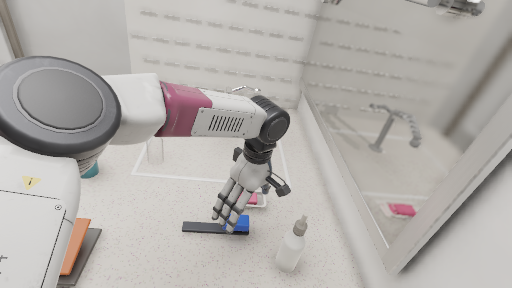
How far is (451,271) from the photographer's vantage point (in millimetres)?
435

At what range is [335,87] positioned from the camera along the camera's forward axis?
88.9 cm

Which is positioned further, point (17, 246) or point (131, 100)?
point (131, 100)

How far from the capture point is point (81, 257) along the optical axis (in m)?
0.589

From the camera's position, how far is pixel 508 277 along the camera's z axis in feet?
1.158

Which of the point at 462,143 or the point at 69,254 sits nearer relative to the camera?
the point at 462,143

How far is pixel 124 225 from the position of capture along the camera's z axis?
0.681m

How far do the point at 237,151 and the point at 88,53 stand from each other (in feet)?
6.869

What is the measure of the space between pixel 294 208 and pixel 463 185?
0.495 m

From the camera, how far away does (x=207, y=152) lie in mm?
981

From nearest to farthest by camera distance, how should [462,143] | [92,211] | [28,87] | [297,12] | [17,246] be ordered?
[17,246]
[28,87]
[462,143]
[92,211]
[297,12]

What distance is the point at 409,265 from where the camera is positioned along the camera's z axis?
0.525m

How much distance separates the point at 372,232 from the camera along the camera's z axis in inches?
23.67

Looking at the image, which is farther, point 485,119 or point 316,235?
point 316,235

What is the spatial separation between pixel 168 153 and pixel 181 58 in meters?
0.504

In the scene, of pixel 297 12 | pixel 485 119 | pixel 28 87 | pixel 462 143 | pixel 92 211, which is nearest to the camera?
pixel 28 87

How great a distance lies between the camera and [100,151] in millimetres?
255

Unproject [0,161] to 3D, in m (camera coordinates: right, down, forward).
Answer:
(-0.182, 0.012, 0.188)

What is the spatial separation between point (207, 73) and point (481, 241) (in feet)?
3.737

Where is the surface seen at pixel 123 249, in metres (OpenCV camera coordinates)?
(-0.317, 0.252, 0.630)

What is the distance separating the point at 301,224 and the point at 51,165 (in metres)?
0.476

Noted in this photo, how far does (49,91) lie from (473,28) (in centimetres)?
56.2

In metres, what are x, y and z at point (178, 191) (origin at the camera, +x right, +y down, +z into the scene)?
(-0.237, 0.145, 0.805)
